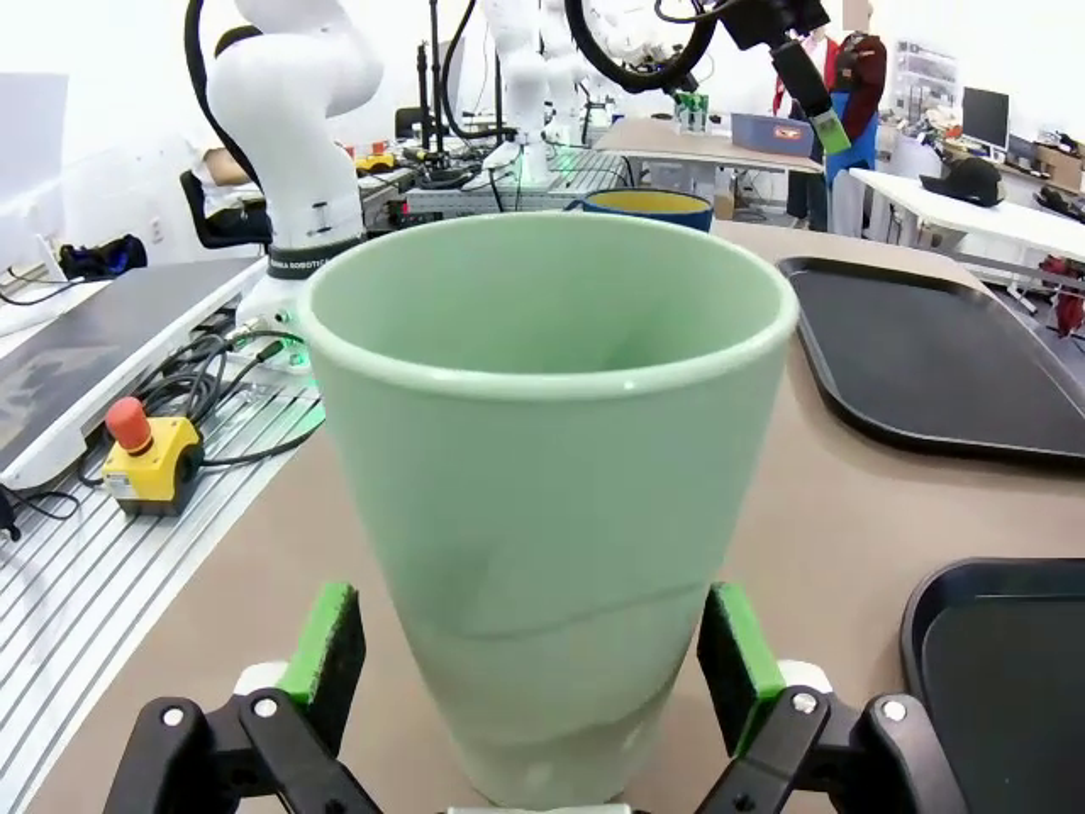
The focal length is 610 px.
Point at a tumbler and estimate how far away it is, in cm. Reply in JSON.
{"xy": [543, 492], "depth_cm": 7.9}
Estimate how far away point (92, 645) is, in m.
0.357
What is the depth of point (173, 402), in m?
0.629
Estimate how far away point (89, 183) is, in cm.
200.2
